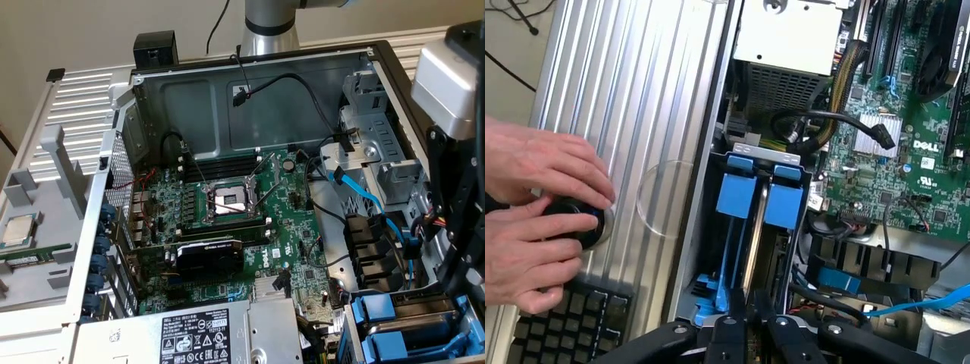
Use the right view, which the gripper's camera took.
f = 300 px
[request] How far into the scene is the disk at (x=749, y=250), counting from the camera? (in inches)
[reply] 8.1 inches or so.
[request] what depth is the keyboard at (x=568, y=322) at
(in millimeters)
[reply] 333 millimeters, roughly.
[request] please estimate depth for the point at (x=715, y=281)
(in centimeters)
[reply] Roughly 22.9 centimeters.
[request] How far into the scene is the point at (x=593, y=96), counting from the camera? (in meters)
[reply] That's 0.380 meters.
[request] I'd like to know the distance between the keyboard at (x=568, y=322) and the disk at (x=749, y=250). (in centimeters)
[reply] Somewhere around 25.6 centimeters.
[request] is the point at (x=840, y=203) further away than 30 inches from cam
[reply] no
